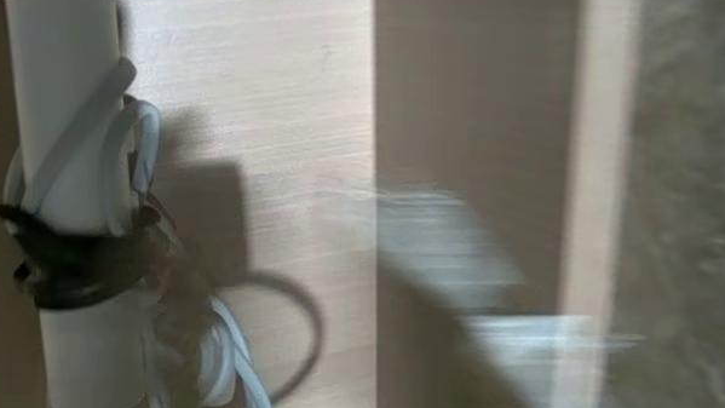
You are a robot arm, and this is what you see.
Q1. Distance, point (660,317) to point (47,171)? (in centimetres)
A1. Approximately 26.8 centimetres.

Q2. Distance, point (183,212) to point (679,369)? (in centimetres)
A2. Approximately 22.4 centimetres.

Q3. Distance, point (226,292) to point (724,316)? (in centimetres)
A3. Approximately 19.9 centimetres.

